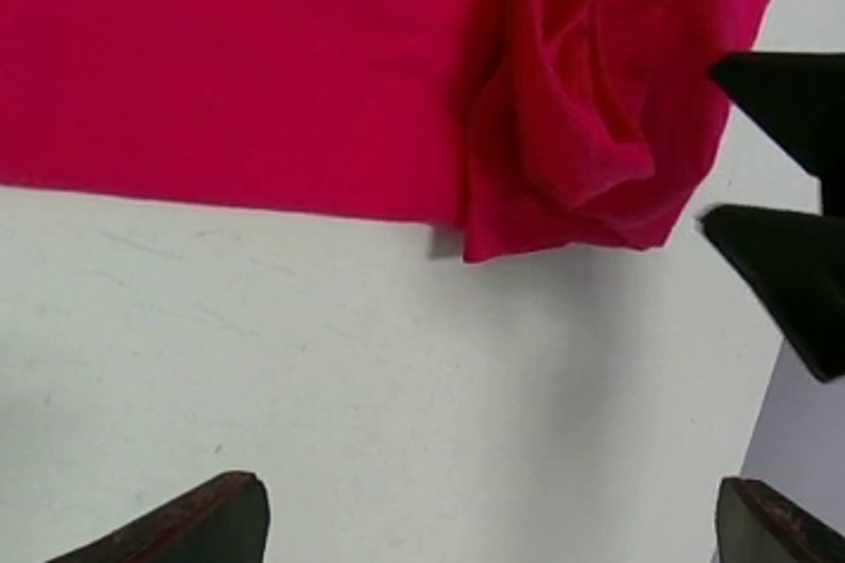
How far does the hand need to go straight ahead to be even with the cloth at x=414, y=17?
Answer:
20.9 centimetres
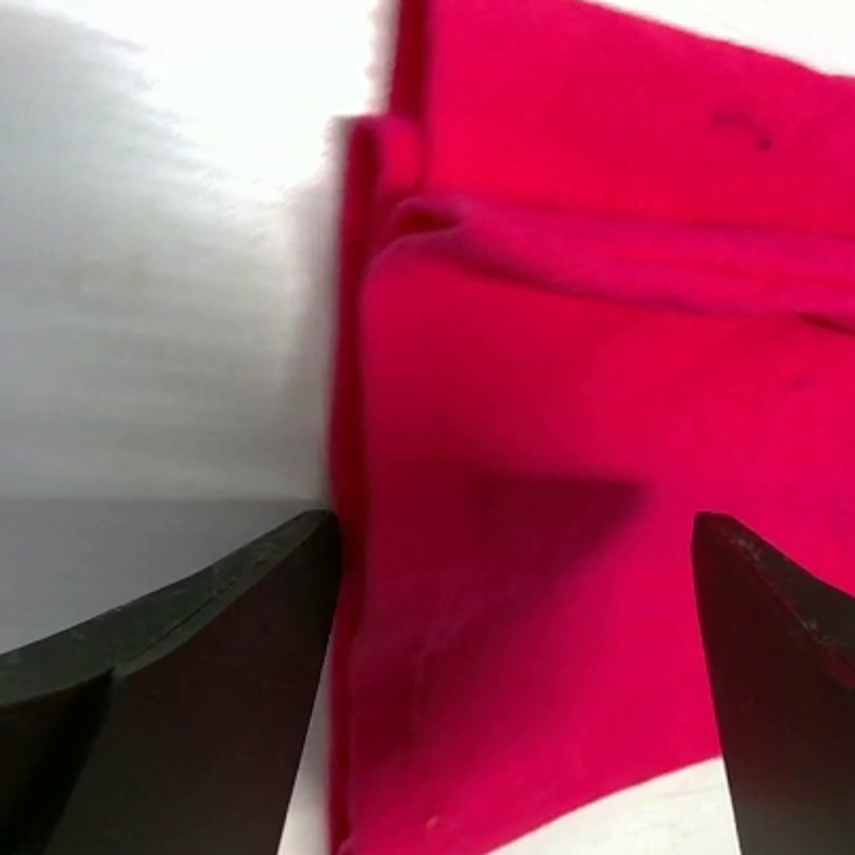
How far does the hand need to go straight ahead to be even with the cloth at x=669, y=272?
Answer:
3.2 centimetres
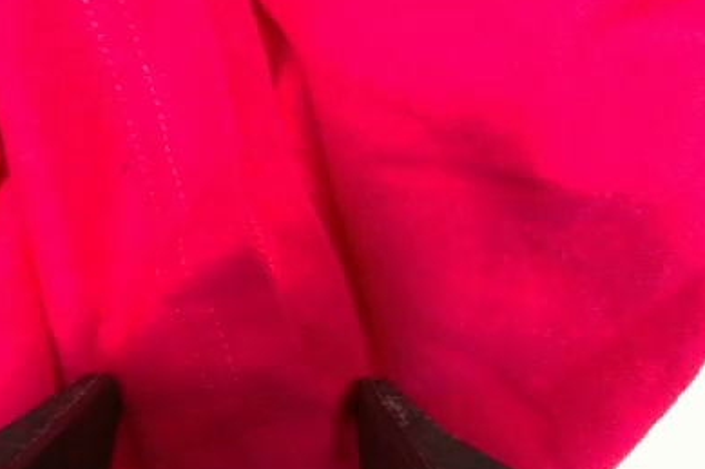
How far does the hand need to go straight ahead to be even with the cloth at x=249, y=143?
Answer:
2.2 centimetres
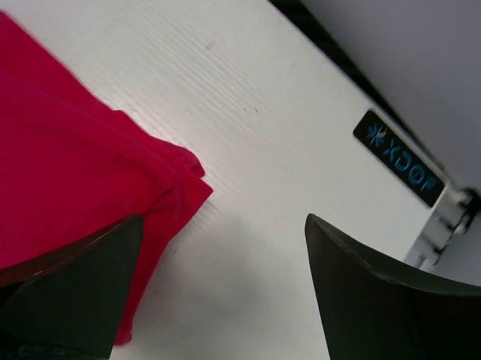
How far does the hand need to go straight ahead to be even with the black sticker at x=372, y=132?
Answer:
14.1 centimetres
